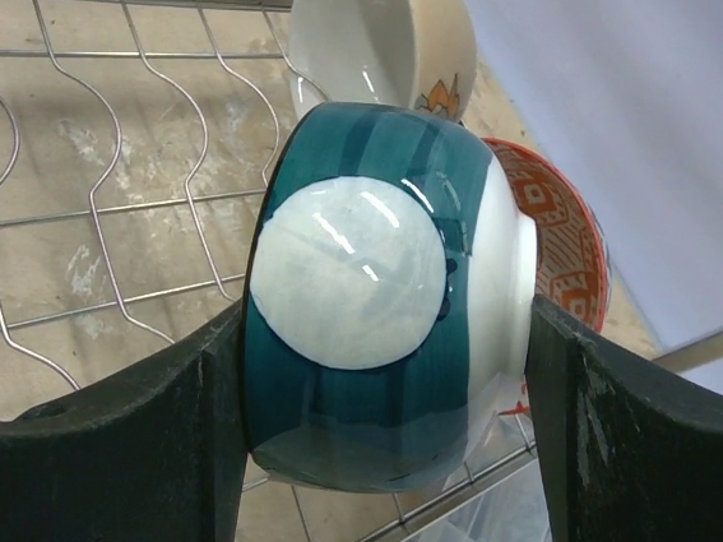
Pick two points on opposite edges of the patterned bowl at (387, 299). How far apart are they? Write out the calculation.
Actual size: about 9.2 cm
Edges: (363, 491), (412, 111)
Apparent size = sqrt((412 - 363)^2 + (491 - 111)^2) = 383 px
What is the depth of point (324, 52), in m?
0.304
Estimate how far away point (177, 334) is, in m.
0.262
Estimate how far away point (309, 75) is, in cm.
31.0
